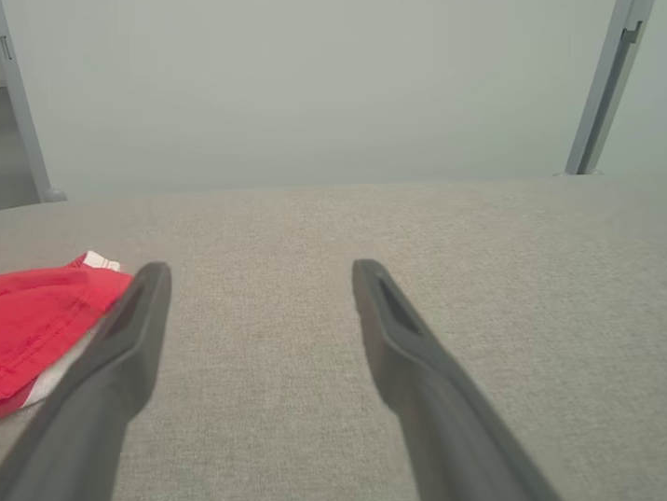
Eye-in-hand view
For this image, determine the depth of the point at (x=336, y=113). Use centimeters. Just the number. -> 79.8
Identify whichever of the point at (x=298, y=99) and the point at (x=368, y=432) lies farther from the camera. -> point at (x=298, y=99)
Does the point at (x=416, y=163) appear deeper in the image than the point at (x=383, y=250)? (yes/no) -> yes
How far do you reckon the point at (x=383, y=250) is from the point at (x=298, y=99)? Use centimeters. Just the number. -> 47.3
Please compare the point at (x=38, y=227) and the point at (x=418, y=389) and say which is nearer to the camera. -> point at (x=418, y=389)
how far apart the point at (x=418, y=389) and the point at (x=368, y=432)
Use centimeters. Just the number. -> 18.9
